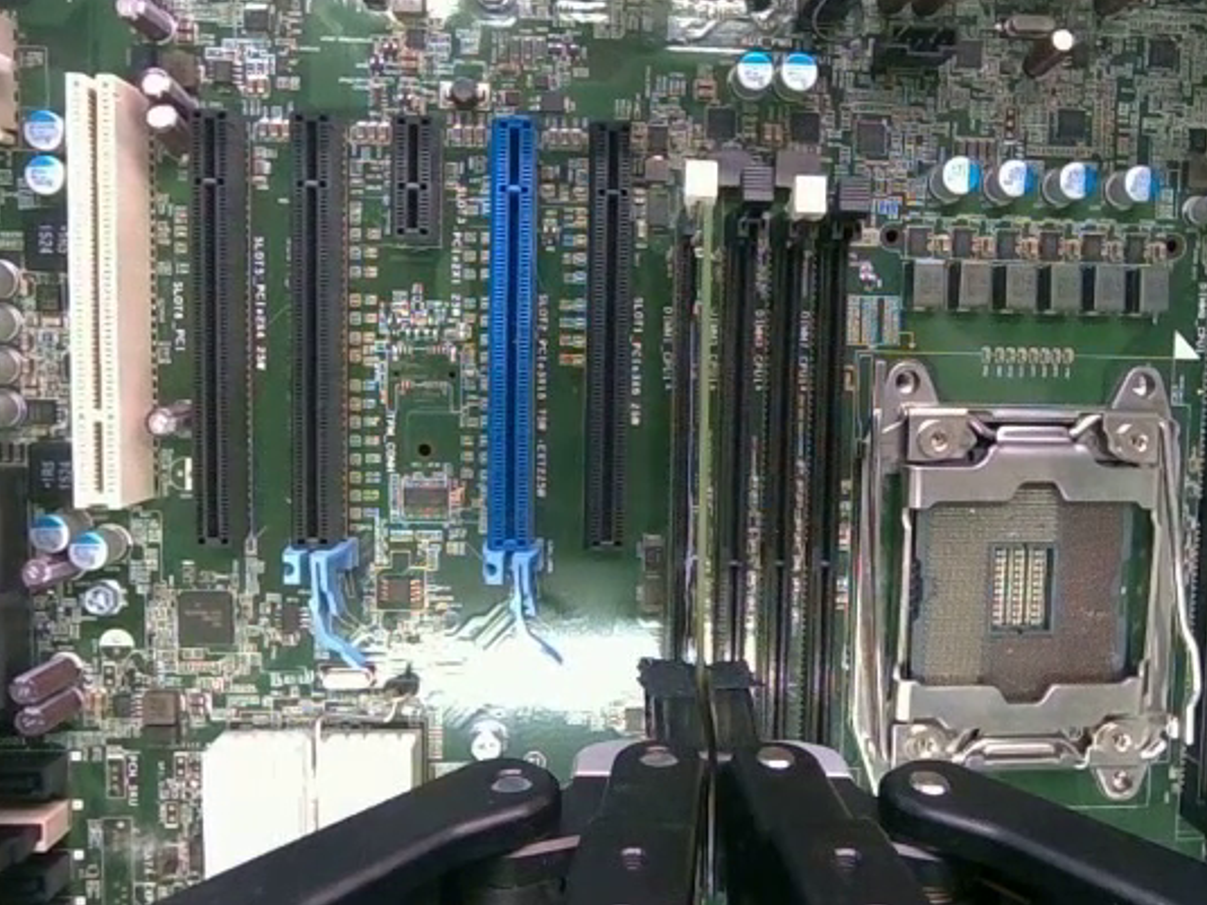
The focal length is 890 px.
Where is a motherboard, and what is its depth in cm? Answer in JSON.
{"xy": [479, 321], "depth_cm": 19.5}
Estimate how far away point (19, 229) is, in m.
0.19
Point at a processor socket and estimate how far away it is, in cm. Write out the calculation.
Location: (1020, 626)
Opposite edges: (1022, 765), (1033, 407)
Apparent span = √((1033 − 1022)² + (765 − 407)²) = 358 px
Actual span ≈ 8.3 cm
Depth = focal length × actual span / apparent span = 890 × 8.3 / 358 = 20.6 cm
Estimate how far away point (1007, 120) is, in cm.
20.0
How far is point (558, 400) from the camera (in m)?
0.20
